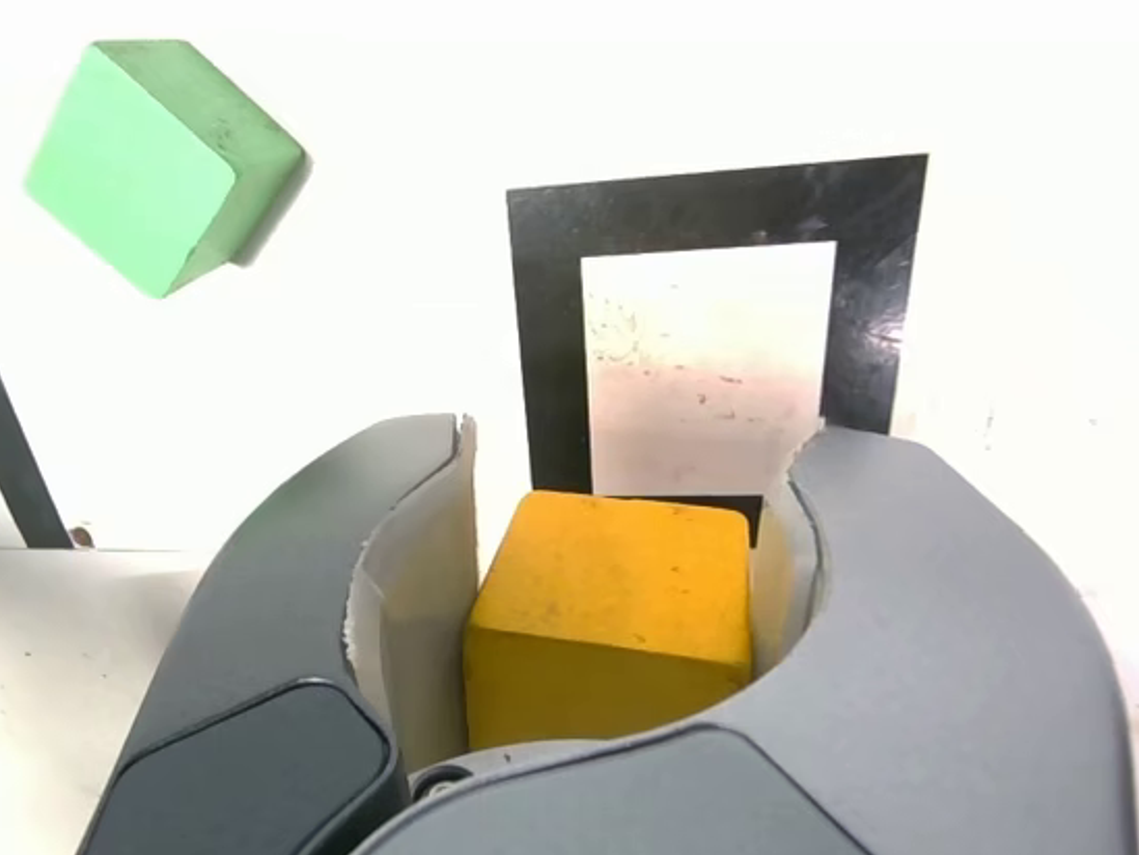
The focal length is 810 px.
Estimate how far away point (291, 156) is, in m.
0.202
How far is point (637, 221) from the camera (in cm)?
20.1
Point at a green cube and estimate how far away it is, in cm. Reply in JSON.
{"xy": [158, 164], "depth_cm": 17.5}
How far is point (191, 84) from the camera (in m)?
0.186
